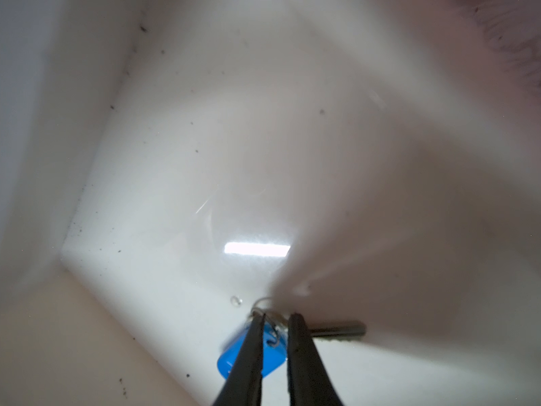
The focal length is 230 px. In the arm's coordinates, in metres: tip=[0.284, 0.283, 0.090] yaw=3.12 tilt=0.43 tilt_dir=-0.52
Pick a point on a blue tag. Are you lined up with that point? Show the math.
Blue tag: pixel (274, 360)
Where the gripper would land: (281, 323)
Error right in the image ≈ -0.003 m
Error up in the image ≈ -0.017 m
Image right, in the arm's axes = (cos(yaw), sin(yaw)) = (cos(3.12), sin(3.12)) = (-1.000, 0.022)
Image up, in the arm's axes = (-sin(yaw), cos(yaw)) = (-0.022, -1.000)
Move = error right * image right + error up * image up = -0.003 * (-1.000, 0.022) + (-0.017) * (-0.022, -1.000) = (0.003, 0.017) m
Target = tip + move = (0.284, 0.283) + (0.003, 0.017) = (0.287, 0.300) m
Length of the move = sqrt(0.003^2 + 0.017^2) = 0.017 m
Lined up (within 0.02 m)? 0.017 < 0.02, so yes
